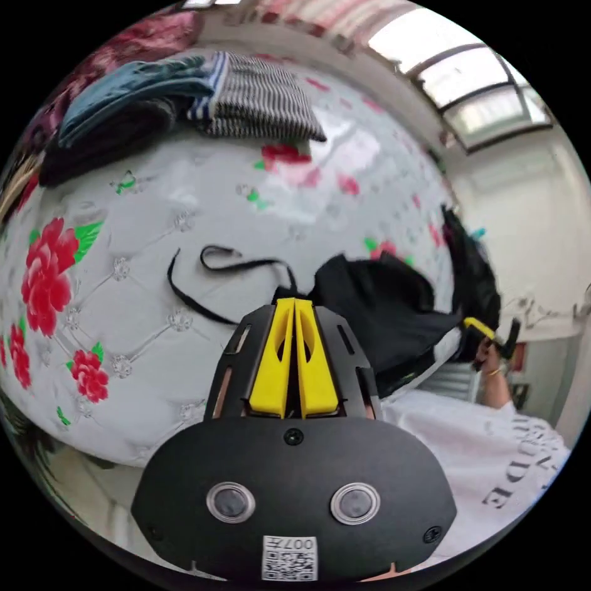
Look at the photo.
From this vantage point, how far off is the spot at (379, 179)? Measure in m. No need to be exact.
The spot at (379, 179) sits about 0.48 m away.
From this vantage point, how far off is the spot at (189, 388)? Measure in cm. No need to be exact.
20 cm, roughly.
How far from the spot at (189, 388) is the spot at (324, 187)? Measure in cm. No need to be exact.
Roughly 46 cm.
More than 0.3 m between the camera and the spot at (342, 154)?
yes
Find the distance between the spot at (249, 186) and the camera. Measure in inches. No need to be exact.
11 in.
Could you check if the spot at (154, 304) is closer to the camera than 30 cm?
yes
